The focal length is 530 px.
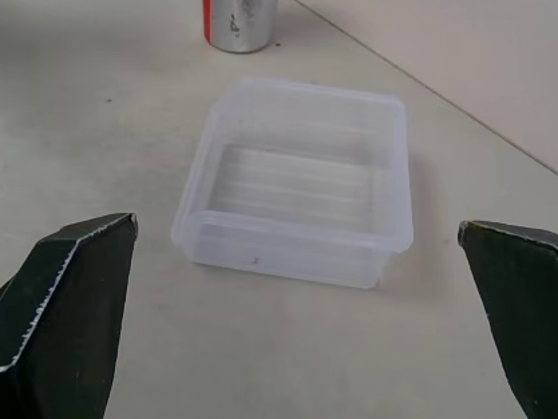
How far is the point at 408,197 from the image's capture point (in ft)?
0.91

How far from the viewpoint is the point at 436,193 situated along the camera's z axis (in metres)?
0.32

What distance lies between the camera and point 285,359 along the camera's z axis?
0.23 metres

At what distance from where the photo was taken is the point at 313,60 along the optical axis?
384 mm

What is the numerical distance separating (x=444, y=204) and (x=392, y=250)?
0.238 feet

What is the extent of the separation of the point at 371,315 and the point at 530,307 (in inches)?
6.96

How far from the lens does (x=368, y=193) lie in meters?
0.30

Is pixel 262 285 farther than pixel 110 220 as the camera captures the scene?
Yes

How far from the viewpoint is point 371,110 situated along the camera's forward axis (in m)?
0.32

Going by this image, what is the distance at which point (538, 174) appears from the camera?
1.091 ft

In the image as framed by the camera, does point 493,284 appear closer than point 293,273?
Yes

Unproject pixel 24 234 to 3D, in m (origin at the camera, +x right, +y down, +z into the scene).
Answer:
(-0.128, 0.013, 0.261)

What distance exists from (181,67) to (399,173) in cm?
17.1

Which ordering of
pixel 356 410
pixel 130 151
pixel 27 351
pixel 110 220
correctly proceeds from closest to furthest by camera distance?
pixel 27 351
pixel 110 220
pixel 356 410
pixel 130 151

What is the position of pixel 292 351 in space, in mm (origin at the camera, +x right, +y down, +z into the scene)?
(6, 63, 238)

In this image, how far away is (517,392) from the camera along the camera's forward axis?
87 millimetres

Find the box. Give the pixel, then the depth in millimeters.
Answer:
(297, 178), 303 millimeters

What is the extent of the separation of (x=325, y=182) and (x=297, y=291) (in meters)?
0.07
